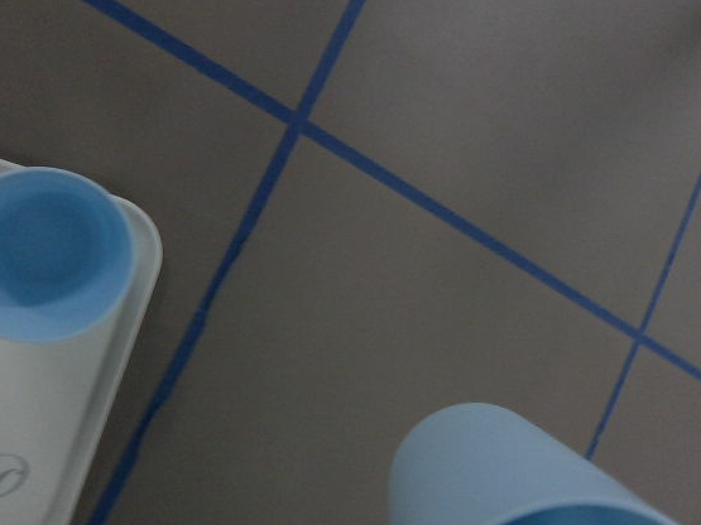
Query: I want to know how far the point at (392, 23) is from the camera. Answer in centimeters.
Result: Around 43.5 cm.
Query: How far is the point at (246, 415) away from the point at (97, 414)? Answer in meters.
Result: Around 0.103 m.
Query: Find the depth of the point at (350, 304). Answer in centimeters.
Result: Around 45.0 cm.
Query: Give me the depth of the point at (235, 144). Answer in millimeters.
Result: Around 384 mm.
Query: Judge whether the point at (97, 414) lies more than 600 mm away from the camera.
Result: No.
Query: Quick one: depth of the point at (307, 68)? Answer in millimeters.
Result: Around 408 mm.
